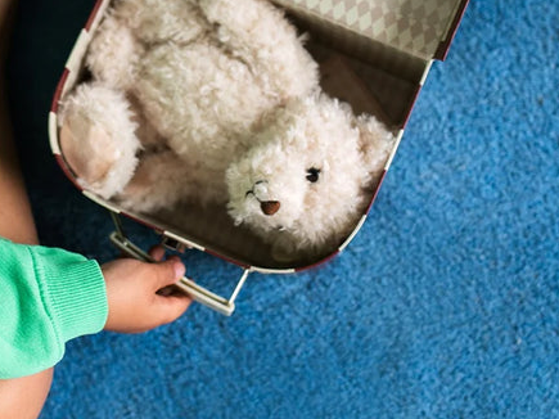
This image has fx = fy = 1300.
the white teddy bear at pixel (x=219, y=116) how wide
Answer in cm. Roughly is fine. about 16 cm
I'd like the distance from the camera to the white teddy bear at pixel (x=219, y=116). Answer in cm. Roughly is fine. about 86 cm
